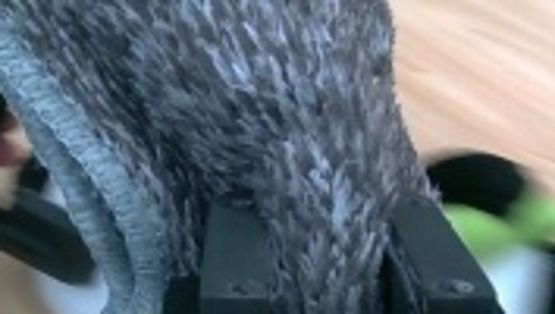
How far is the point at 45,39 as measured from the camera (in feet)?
0.298

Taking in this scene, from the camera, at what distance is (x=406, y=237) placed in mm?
86

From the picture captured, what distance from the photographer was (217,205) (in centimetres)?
9.4

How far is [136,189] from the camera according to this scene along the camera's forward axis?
0.309 feet

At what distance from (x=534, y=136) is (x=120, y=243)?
29.4cm

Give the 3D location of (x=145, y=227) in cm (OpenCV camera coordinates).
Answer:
(-1.9, 1.0, 9.5)

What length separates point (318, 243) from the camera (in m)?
0.086

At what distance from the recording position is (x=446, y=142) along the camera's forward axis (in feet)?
1.157

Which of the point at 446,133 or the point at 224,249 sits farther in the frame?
the point at 446,133

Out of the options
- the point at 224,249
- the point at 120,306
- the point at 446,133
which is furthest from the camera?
the point at 446,133

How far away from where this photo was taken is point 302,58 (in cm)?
8.8

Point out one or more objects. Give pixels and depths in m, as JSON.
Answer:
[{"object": "grey shaggy cloth", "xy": [227, 26], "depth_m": 0.087}]

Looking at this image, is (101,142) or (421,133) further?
(421,133)

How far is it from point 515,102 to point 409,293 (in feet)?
1.027

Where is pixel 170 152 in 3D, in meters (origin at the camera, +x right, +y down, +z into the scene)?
(-0.015, -0.001, 0.095)

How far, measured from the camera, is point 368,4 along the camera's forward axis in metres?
0.094

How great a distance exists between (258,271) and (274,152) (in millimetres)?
17
